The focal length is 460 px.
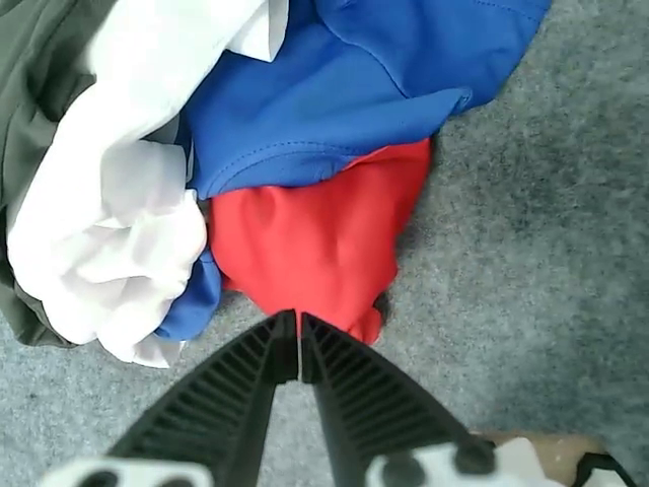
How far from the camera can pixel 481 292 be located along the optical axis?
0.764 ft

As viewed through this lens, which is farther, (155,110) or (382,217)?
(382,217)

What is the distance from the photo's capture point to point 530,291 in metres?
0.227

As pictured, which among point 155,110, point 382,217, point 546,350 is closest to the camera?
point 155,110

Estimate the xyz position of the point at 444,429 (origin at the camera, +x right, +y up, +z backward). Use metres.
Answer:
(0.022, -0.034, -0.084)

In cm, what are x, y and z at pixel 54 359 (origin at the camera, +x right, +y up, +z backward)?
(-17.9, -7.7, -30.5)

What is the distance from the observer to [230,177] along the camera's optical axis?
19.2 cm

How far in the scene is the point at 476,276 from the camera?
9.19 inches

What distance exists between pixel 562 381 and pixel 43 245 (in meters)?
0.240

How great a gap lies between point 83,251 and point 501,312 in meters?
0.195

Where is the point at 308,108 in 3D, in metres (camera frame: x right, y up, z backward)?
(-0.006, 0.054, -0.183)

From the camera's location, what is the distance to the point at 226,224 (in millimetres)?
209

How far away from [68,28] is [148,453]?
0.573ft

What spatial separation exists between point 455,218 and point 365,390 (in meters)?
0.157

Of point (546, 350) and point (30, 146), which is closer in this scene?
point (30, 146)

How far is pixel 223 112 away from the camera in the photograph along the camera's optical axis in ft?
0.633

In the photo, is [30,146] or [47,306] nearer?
[30,146]

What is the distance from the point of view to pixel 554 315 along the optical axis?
225mm

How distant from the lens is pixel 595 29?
0.218 m

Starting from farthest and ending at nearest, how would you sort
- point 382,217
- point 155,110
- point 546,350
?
point 546,350 → point 382,217 → point 155,110

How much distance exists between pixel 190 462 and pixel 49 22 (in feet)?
0.584

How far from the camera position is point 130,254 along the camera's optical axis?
0.643ft

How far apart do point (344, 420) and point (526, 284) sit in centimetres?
16.9
